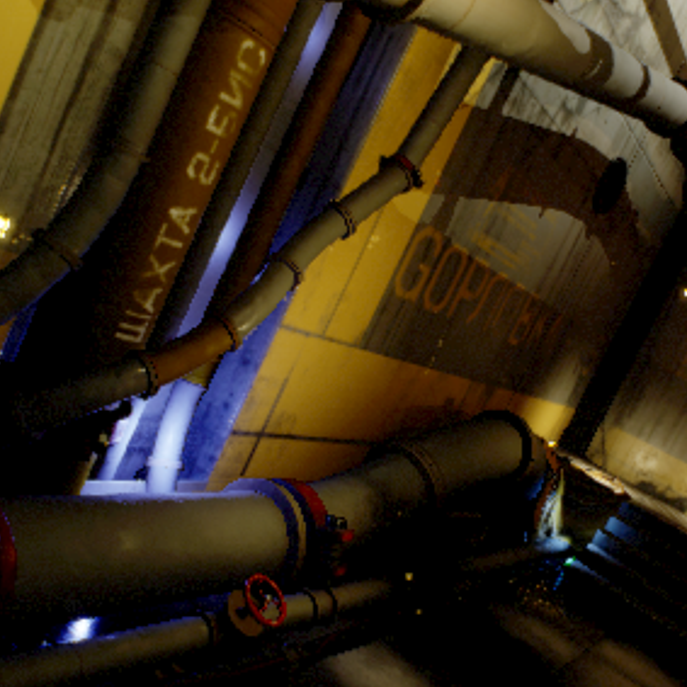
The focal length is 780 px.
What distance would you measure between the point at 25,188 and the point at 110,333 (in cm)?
107

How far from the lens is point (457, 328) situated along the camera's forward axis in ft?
31.0

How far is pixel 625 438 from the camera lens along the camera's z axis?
14.3m

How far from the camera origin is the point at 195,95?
4935 mm

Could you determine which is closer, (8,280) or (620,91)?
(8,280)

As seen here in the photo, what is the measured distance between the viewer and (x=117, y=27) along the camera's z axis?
180 inches

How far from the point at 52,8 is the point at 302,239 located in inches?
94.4

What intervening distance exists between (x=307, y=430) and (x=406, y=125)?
3128 millimetres

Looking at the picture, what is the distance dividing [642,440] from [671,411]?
743 millimetres

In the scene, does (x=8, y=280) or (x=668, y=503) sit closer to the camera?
(x=8, y=280)

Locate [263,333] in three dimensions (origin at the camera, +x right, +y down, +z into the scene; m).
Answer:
(-0.70, -0.07, 6.90)

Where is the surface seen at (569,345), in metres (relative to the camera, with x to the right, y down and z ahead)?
(3.78, 0.06, 12.80)

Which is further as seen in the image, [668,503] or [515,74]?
[668,503]

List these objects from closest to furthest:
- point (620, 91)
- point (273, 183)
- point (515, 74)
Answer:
1. point (273, 183)
2. point (620, 91)
3. point (515, 74)

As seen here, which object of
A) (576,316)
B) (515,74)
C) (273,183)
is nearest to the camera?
(273,183)

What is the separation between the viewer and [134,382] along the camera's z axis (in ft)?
16.0

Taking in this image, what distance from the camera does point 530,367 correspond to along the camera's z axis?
11.9 metres

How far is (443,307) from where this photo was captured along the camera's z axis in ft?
29.3

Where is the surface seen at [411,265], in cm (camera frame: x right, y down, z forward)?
(72, -79, 804)

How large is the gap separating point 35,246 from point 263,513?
257 cm

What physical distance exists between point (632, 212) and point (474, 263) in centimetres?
464

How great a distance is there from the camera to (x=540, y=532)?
1134cm

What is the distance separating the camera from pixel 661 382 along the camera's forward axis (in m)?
14.1
